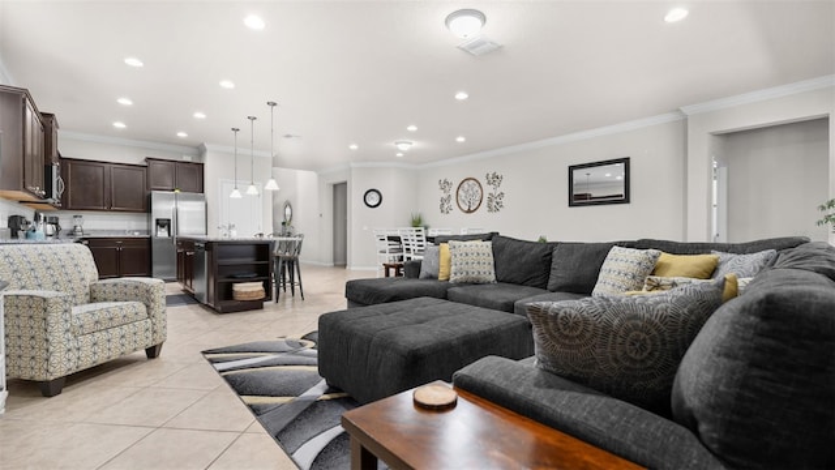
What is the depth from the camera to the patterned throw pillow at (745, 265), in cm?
213.9
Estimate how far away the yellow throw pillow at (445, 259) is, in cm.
381.2
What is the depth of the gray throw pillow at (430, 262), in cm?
397.3
